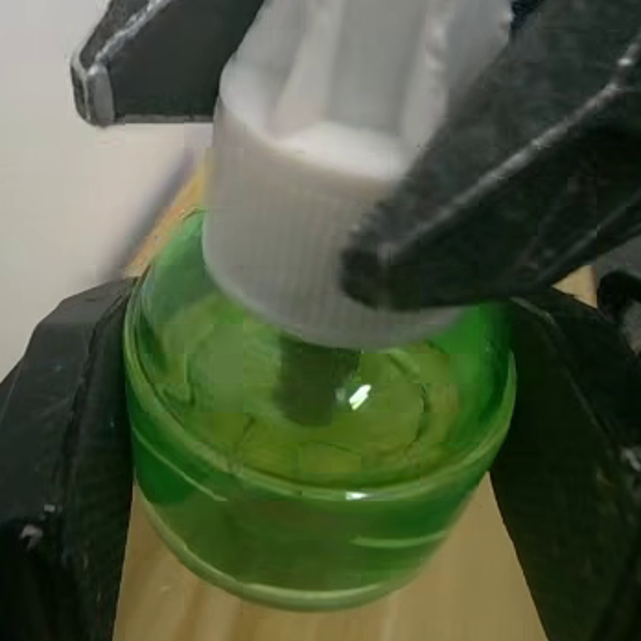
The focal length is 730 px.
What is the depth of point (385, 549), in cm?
7.1
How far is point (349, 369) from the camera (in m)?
0.067
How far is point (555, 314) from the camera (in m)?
0.074
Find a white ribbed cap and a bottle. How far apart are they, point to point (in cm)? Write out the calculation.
White ribbed cap: at (384, 15), depth ≈ 5.4 cm
Bottle: at (319, 430), depth ≈ 6.6 cm
Gap across the image ≈ 3.4 cm
Depth gap = 6.6 − 5.4 = 1.2 cm
Straight-line distance = √(gap across the image² + depth gap²) = √(3.4² + 1.2²) = 3.6 cm
